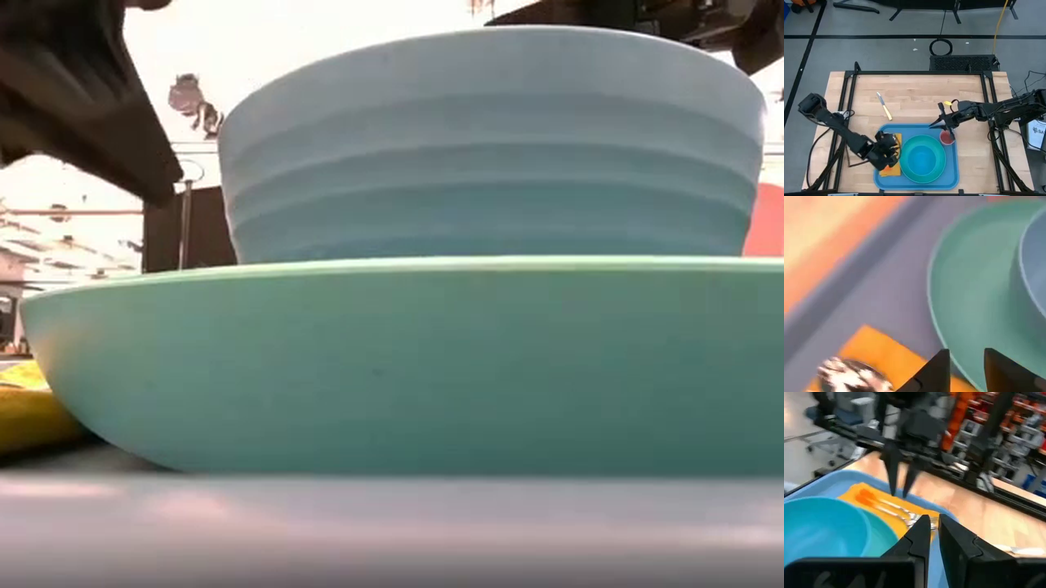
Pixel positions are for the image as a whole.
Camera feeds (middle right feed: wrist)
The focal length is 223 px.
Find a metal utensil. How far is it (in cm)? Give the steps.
Location: (853, 382)
Edge pixels: (819, 381), (888, 381)
Apparent size = 888 - 819 = 69 px
Actual size: about 5.5 cm
Distance = focal length * actual size / apparent size = 223 * 5.5 / 69 = 17.8 cm
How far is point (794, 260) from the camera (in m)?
0.232
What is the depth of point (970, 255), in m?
0.253
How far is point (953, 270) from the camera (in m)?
0.241
